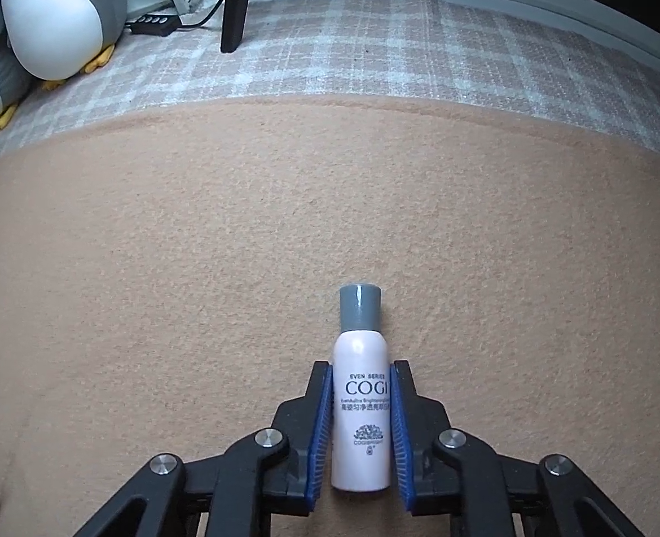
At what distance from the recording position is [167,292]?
0.479 ft

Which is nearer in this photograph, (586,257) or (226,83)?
(586,257)

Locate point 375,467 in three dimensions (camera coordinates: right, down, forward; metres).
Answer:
(0.014, 0.064, 0.098)

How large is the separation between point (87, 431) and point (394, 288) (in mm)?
163

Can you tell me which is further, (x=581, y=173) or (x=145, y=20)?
(x=145, y=20)

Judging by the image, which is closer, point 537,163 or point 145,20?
point 537,163

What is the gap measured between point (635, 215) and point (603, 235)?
3.5cm

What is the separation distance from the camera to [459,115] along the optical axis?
0.546 feet

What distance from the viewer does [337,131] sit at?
16.7 centimetres

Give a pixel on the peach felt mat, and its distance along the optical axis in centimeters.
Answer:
(188,240), 15.4 centimeters

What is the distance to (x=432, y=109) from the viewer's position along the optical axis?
169 mm

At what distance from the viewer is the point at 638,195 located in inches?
5.54

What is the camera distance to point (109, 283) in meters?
0.151

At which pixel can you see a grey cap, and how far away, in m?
[360,309], 0.121 m

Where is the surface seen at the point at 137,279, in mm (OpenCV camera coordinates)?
(-93, 5, 150)

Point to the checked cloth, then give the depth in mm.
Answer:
(414,54), 191 mm

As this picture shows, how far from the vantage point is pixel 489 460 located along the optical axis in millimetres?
63

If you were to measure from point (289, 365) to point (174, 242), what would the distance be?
8.0 centimetres

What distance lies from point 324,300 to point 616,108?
0.249 meters

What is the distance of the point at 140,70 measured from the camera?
0.717ft
